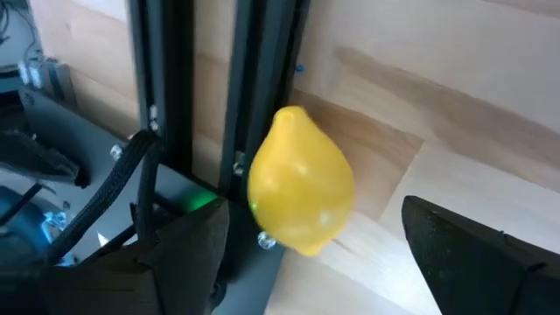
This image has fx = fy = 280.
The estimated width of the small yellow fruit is 4.9 cm.
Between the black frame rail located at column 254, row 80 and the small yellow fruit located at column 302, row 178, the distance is 4.5 cm.
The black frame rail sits 11.7 cm from the camera.
